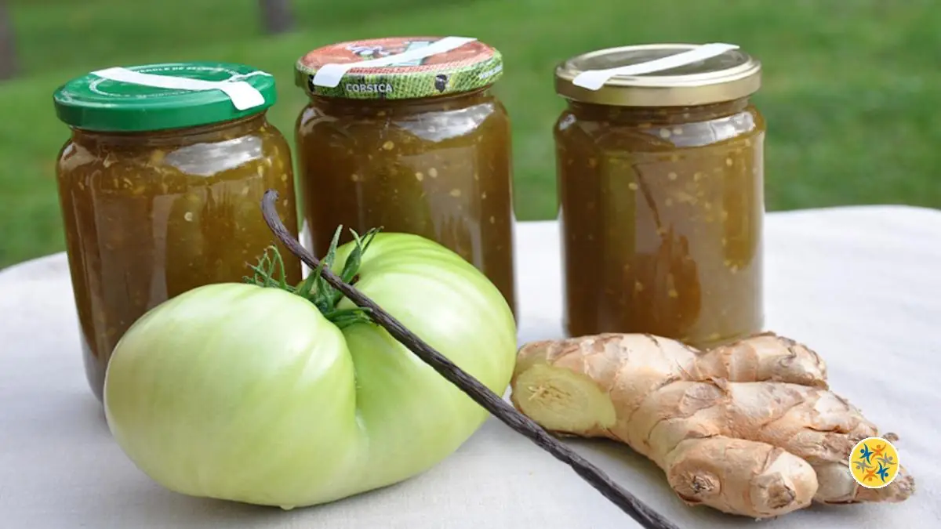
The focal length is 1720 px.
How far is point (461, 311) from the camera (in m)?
0.609
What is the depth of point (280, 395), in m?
0.568
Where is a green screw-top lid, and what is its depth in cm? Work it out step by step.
Position in the image: (164, 96)
Opposite edges: (56, 103), (274, 88)
Span in pixels = √((274 − 56)² + (103 − 88)²) = 219 px
Actual span ≈ 8.0 cm
Depth = focal length × actual span / span in pixels = 1720 × 8.0 / 219 = 62.8 cm
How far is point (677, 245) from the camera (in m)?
0.685
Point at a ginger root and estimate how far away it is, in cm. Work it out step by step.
Position in the image: (707, 418)
Opposite edges: (518, 364), (913, 480)
Span in pixels = √((913 − 518)² + (480 − 364)²) = 412 px
Actual span ≈ 14.7 cm
Depth = focal length × actual span / span in pixels = 1720 × 14.7 / 412 = 61.4 cm
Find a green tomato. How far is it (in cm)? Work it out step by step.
Position in the image: (307, 380)
Opposite edges: (110, 425), (514, 335)
Span in pixels = √((514 − 110)² + (425 − 335)²) = 414 px
Actual span ≈ 14.0 cm
Depth = focal length × actual span / span in pixels = 1720 × 14.0 / 414 = 58.2 cm
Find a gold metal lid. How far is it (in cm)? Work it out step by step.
Position in the image: (659, 75)
Opposite edges: (555, 79), (761, 71)
Span in pixels = √((761 − 555)² + (79 − 71)²) = 206 px
Actual span ≈ 8.0 cm
Depth = focal length × actual span / span in pixels = 1720 × 8.0 / 206 = 66.8 cm
